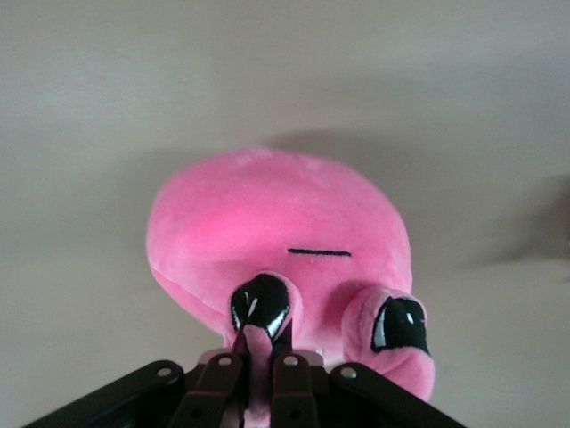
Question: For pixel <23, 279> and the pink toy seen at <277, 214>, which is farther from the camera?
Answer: pixel <23, 279>

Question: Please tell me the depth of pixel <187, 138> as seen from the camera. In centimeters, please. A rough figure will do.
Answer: 37 cm

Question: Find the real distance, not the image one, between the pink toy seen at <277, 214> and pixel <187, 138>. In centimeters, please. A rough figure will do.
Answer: 17 cm

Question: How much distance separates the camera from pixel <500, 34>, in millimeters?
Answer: 360 mm

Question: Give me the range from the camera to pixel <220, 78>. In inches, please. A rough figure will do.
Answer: 14 in

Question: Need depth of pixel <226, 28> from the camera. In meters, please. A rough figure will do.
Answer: 0.34 m

